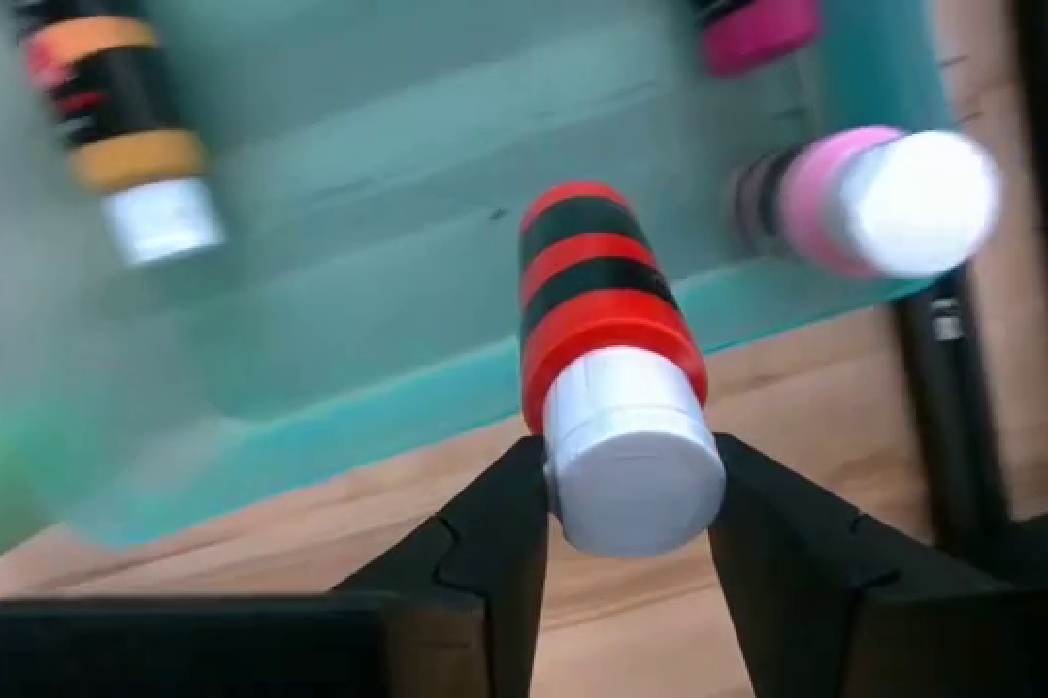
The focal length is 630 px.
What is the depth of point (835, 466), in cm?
23.9
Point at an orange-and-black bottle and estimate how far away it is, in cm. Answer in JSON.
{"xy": [119, 117], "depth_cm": 18.6}
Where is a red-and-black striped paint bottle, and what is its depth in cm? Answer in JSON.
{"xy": [592, 291], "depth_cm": 11.3}
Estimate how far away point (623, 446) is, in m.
0.085
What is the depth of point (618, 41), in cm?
20.4
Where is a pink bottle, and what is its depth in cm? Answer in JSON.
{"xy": [874, 194], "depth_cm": 11.6}
